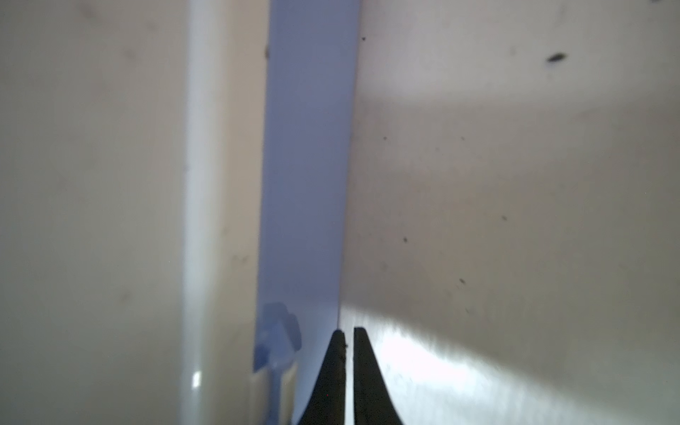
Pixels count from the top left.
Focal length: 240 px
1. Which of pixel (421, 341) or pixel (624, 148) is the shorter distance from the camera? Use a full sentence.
Between pixel (421, 341) and pixel (624, 148), the one more in the foreground is pixel (624, 148).
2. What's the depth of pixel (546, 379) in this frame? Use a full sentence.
The depth of pixel (546, 379) is 9.2 cm.
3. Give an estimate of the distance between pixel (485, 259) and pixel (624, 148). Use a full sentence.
As the crow flies, pixel (485, 259) to pixel (624, 148) is 5.5 cm.
